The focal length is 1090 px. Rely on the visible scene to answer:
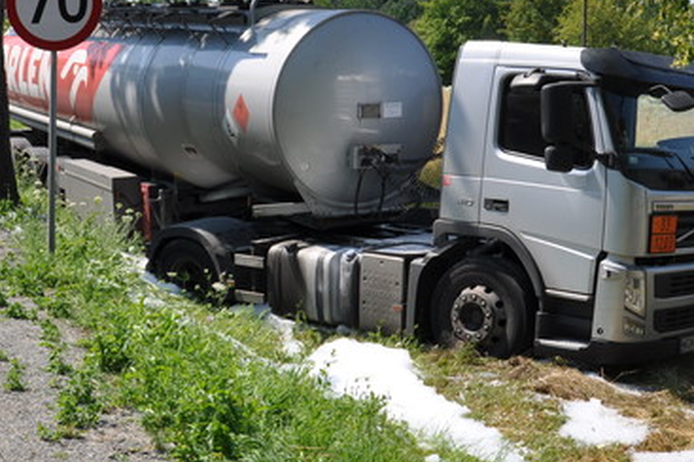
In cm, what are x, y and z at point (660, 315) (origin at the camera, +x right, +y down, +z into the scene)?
(229, 62, 828)

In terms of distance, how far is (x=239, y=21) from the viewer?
35.2 feet

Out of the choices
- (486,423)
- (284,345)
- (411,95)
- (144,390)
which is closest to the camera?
(144,390)

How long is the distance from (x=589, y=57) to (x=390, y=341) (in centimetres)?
274

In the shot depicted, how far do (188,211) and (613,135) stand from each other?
5117 millimetres

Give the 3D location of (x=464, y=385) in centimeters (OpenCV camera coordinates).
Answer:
(86, 115, 821)

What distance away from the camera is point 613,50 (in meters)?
8.51

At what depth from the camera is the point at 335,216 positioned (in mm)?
10241

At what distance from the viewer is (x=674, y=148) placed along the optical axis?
28.1 feet

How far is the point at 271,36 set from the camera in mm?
10065

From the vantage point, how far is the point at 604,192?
820cm

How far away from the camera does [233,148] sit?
33.9 ft

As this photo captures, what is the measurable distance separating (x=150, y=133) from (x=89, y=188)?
161 cm

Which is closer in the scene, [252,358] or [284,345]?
[252,358]

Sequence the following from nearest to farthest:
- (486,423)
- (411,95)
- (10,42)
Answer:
(486,423) → (411,95) → (10,42)

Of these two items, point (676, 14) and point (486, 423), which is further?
point (676, 14)

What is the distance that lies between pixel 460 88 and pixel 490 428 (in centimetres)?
294

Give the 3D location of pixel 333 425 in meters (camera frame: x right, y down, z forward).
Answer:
(-0.08, 1.04, 5.86)

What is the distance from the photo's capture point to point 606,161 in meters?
8.20

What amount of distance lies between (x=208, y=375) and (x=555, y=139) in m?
3.53

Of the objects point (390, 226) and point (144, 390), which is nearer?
point (144, 390)

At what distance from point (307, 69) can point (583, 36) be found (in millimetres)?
67968

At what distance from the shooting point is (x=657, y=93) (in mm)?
8513
